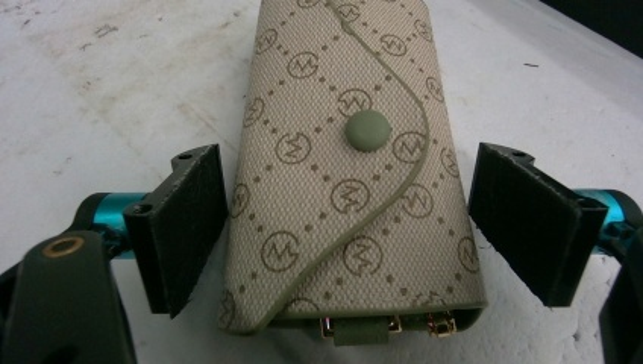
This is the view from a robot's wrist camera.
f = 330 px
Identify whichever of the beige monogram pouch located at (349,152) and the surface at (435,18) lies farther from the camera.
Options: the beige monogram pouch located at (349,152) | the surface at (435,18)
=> the surface at (435,18)
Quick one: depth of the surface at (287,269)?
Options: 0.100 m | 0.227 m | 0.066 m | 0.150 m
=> 0.066 m
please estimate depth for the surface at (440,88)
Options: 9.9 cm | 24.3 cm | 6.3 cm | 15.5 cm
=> 9.9 cm
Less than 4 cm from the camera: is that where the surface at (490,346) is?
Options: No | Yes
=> No
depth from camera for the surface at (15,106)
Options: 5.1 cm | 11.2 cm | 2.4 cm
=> 11.2 cm
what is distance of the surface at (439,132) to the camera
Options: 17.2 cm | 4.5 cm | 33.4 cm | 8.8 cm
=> 8.8 cm
